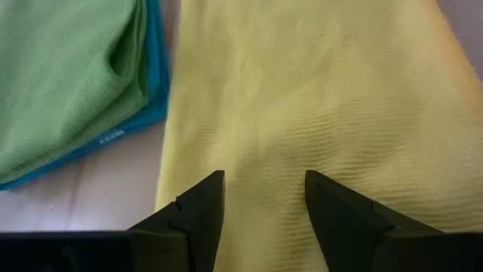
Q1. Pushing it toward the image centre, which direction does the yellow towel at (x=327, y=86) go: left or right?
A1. left

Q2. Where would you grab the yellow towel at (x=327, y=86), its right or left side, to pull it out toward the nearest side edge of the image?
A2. right

